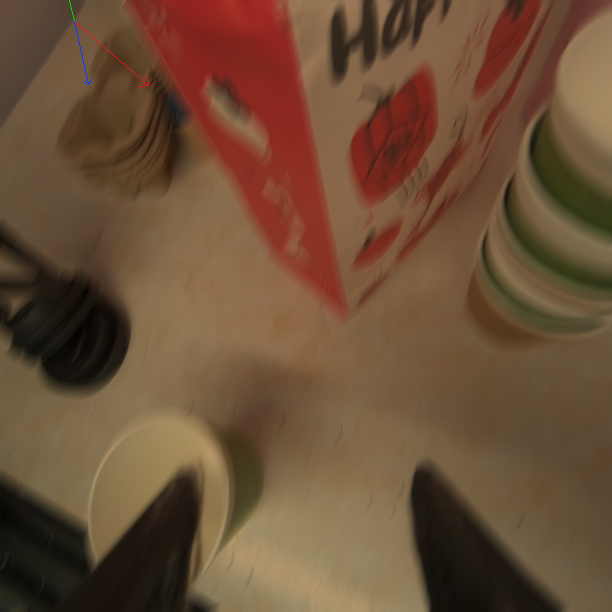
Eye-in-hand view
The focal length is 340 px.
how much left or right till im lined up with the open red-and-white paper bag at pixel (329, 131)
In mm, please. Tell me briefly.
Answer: It comes to 11 mm to the right.
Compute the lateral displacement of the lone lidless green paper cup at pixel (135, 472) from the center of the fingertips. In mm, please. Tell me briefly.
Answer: I'd say 102 mm to the left.
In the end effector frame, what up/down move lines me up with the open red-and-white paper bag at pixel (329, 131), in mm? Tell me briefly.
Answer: A correction of 80 mm up.
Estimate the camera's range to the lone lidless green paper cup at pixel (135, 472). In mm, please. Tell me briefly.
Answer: Approximately 215 mm.
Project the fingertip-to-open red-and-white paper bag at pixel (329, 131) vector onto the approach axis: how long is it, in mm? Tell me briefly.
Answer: That'd be 65 mm.
